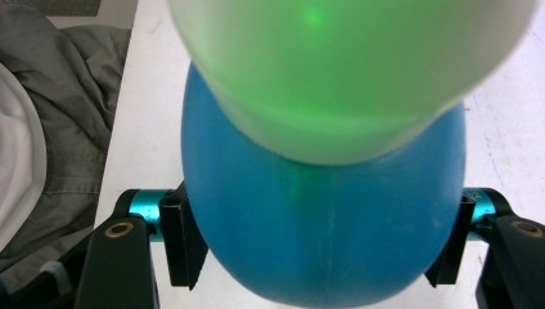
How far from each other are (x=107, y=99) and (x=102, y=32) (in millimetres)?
80

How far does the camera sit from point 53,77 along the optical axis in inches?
11.11

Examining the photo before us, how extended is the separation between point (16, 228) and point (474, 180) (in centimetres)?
37.0

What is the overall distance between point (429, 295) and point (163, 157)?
8.37 inches

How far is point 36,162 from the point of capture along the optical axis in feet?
0.84

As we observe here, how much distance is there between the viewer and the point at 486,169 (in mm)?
203

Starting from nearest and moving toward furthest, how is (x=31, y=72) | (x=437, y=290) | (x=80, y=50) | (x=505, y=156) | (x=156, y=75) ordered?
(x=437, y=290) → (x=505, y=156) → (x=156, y=75) → (x=31, y=72) → (x=80, y=50)

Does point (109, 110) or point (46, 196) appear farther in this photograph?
point (109, 110)

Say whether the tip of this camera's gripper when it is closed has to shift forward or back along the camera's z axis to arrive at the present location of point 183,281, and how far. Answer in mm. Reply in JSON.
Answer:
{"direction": "back", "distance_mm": 32}

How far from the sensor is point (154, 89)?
0.24 m

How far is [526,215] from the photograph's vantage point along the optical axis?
0.19 metres

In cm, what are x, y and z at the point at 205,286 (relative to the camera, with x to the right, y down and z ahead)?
(-4.6, 9.0, 19.0)

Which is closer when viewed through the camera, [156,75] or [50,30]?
[156,75]

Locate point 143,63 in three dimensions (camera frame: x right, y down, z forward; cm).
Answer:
(-11.8, -8.3, 25.5)

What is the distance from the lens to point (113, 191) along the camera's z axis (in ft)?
0.71

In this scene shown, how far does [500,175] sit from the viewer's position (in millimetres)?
200

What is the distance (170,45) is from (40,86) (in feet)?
0.48

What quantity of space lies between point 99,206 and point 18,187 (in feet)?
0.29

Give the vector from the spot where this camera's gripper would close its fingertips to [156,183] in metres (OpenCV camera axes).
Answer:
(-0.099, 0.016, 0.104)

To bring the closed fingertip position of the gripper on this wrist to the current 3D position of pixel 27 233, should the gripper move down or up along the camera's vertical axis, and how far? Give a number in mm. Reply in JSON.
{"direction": "down", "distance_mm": 65}

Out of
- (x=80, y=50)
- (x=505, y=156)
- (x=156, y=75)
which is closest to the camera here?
(x=505, y=156)

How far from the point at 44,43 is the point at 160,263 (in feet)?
0.84

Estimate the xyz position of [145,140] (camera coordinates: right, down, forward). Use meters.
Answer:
(-0.104, -0.011, 0.229)

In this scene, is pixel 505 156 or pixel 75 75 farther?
pixel 75 75

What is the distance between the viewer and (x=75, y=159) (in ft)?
0.95

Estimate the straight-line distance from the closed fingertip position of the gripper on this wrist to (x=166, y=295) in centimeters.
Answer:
14.3

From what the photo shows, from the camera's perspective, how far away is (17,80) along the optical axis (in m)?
0.28
